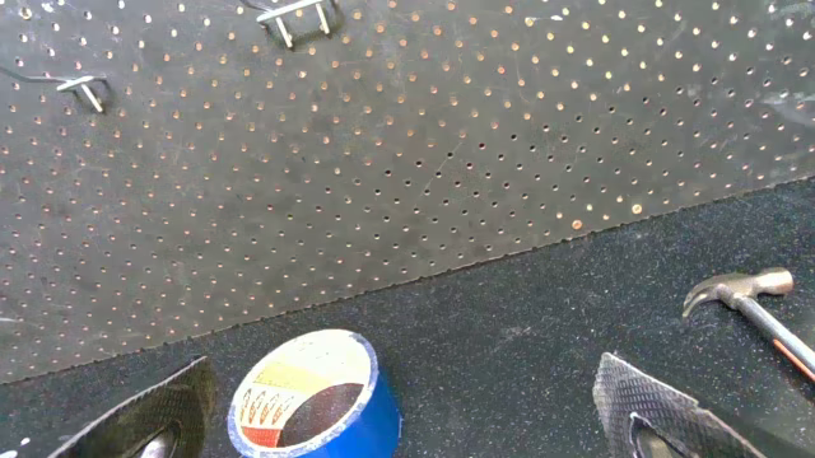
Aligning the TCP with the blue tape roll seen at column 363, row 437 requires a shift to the left.
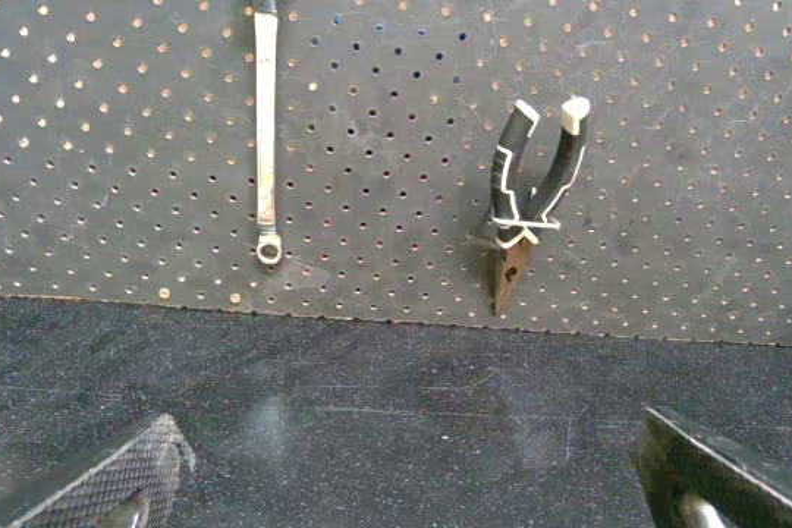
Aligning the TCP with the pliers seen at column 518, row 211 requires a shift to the right.
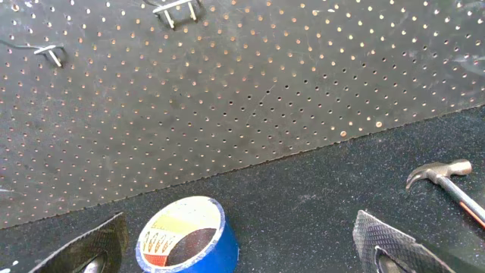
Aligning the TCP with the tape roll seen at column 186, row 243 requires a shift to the left.
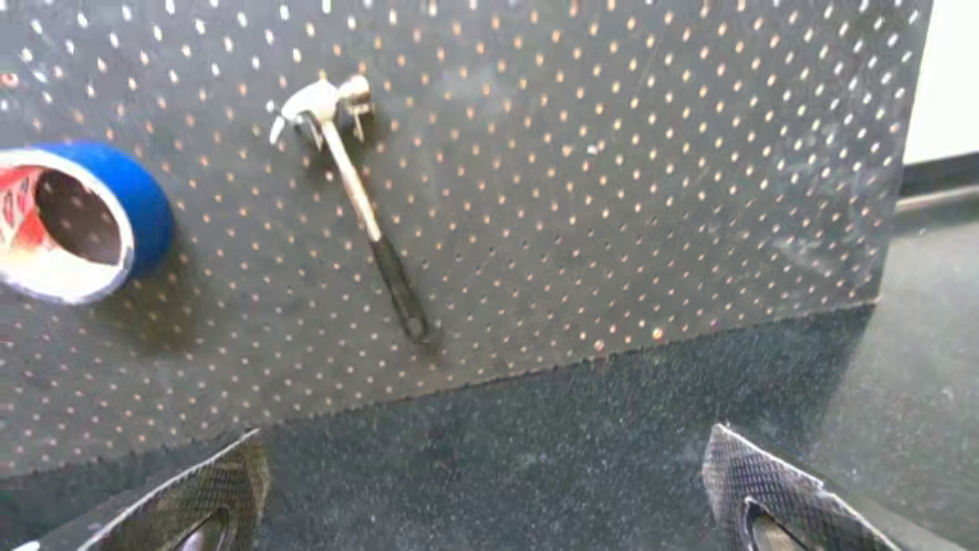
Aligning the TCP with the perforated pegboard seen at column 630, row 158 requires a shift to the right.
